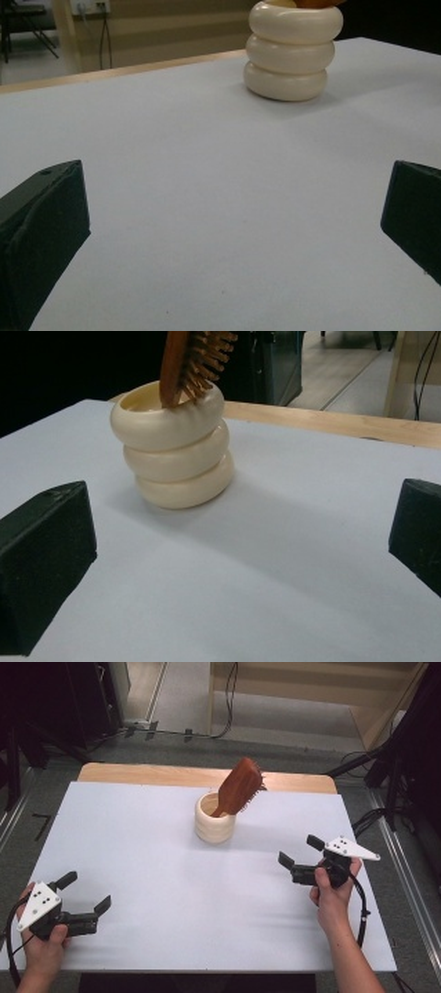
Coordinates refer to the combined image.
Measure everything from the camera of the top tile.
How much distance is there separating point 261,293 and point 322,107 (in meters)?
0.262

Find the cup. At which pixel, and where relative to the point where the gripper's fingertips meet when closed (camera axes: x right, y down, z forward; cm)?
[292, 53], offset (7.4, -12.4, 21.6)

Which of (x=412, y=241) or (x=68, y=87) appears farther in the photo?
(x=68, y=87)

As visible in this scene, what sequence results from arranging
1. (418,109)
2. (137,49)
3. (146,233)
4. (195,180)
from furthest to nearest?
(137,49) → (418,109) → (195,180) → (146,233)

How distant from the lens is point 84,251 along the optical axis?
169mm

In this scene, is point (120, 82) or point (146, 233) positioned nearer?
point (146, 233)

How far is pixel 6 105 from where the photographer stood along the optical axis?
320 millimetres

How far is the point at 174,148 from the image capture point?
26.7 cm

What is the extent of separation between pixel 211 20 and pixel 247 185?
166.6 centimetres

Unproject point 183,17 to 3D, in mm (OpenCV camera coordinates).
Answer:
(-198, -794, 1588)

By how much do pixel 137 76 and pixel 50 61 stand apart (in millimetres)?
2839

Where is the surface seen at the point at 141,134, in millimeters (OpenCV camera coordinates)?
(-77, -30, 284)

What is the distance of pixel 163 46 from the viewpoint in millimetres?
1608

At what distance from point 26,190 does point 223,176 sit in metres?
0.176

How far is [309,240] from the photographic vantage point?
18.9 cm

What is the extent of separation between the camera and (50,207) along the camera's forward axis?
0.227 ft

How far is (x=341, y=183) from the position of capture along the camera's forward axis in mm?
238

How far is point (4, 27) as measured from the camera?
2.848m
